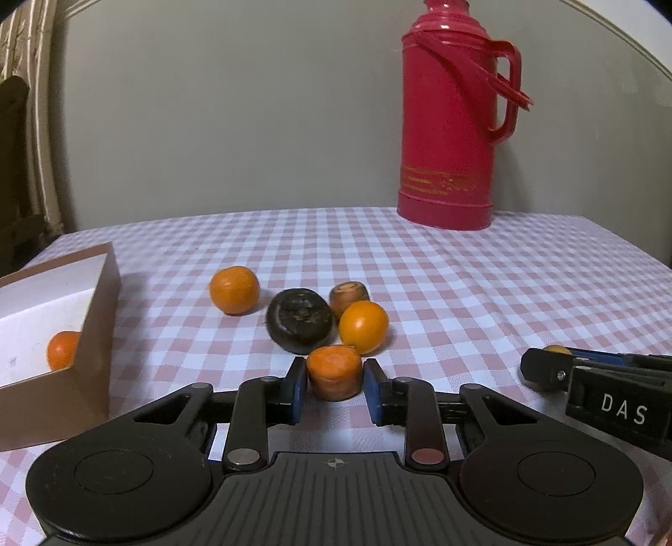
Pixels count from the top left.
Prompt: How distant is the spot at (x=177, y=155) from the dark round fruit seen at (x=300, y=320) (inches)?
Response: approx 18.5 in

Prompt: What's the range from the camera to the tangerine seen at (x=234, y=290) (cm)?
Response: Maybe 21.9 cm.

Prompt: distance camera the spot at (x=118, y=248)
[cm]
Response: 37.8 cm.

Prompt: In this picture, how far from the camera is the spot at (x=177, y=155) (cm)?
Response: Maybe 47.8 cm.

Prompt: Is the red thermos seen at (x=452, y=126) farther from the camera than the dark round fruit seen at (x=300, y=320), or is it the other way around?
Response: Looks like the red thermos.

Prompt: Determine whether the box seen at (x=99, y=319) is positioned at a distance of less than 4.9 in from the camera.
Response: no

